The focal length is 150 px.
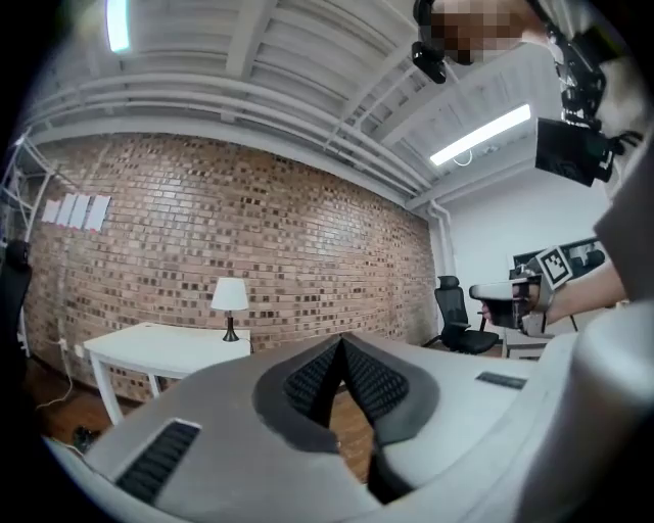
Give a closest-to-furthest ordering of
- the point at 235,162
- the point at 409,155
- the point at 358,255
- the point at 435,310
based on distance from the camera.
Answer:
the point at 235,162
the point at 358,255
the point at 409,155
the point at 435,310

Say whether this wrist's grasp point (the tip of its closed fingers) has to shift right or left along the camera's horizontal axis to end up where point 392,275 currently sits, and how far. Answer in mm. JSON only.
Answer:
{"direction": "right", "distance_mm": 754}

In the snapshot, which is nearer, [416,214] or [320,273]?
[320,273]

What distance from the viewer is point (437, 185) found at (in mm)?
1847

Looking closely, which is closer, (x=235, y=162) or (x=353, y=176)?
(x=235, y=162)

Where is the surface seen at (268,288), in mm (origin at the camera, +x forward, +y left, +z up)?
(1106, 487, -230)

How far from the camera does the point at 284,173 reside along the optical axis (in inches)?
51.80

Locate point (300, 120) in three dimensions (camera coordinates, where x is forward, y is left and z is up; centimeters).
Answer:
(105.9, 27.5, 120.9)

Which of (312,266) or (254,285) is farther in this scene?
(312,266)

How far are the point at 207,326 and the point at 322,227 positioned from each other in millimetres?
1232

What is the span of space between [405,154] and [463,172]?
0.855m

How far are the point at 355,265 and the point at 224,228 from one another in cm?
121.9

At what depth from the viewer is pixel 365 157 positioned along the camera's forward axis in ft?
4.951

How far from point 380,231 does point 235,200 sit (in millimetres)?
1600

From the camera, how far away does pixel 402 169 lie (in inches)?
70.72

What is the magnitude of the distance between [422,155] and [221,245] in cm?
268.1

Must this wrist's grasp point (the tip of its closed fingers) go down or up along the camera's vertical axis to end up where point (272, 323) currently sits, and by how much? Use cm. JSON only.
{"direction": "down", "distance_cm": 44.0}

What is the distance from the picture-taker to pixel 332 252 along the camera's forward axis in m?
1.458

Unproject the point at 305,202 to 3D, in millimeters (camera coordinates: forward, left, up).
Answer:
(1388, 258, 525)

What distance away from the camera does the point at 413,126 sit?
1.144m

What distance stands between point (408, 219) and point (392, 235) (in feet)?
1.987

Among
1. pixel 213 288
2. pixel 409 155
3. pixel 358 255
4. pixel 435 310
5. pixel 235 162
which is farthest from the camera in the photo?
pixel 435 310

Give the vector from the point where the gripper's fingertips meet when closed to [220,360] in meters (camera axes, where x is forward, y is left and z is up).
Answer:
(0.373, 0.471, -0.367)

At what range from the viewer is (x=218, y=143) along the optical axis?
995 millimetres

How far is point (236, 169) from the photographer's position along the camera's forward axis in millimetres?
1080

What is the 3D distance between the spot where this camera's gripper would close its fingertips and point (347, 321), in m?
1.419

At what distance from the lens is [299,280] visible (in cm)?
124.9
